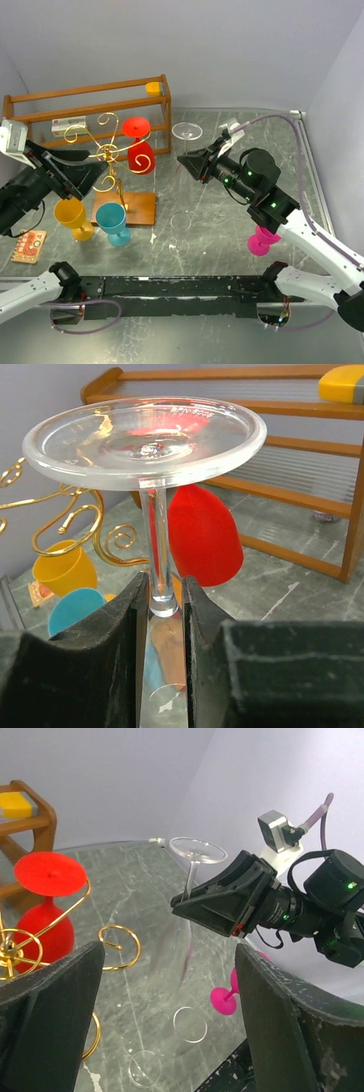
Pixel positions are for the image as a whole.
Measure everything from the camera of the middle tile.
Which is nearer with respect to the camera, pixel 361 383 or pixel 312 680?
pixel 312 680

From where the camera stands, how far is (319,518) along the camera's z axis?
1.897ft

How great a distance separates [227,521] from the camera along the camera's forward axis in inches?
12.05

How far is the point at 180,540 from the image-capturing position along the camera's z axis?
30.9 centimetres

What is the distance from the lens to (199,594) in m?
0.112

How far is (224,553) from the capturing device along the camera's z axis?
1.034 feet

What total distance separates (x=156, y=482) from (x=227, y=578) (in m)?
0.266

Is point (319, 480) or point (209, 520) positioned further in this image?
point (319, 480)

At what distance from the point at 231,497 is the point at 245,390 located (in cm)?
31.4

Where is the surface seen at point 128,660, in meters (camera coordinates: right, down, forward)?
(-0.018, 0.038, 0.099)

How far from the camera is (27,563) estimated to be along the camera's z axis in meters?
0.755

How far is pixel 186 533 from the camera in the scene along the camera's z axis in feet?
0.993

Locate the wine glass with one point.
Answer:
(144, 436)

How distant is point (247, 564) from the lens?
56.2cm

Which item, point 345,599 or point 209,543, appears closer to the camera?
point 209,543

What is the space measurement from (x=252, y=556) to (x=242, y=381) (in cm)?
30.0

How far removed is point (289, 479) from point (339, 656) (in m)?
0.543

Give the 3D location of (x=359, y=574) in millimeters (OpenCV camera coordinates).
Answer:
(290, 46, 487)
